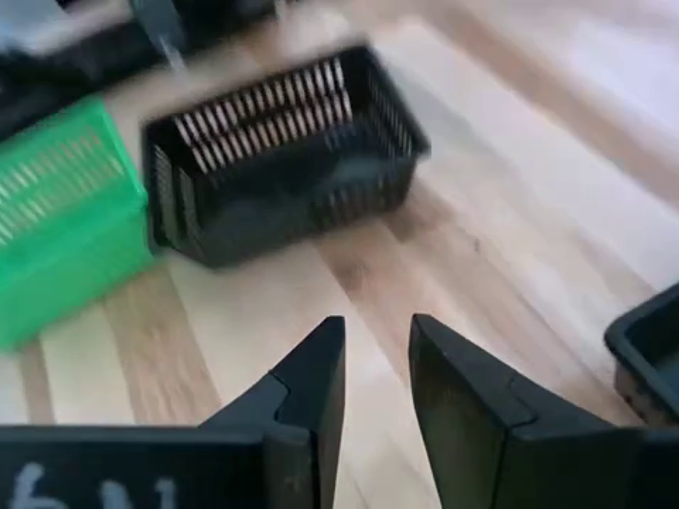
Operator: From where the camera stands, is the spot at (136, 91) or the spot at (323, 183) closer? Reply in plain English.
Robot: The spot at (323, 183).
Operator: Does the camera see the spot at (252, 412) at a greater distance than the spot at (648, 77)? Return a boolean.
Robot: False
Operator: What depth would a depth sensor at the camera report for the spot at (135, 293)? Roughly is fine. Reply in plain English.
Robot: It's about 291 mm away.
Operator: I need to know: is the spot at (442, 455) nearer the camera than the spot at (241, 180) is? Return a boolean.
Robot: True
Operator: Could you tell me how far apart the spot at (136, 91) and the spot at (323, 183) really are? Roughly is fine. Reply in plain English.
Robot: It comes to 222 mm.
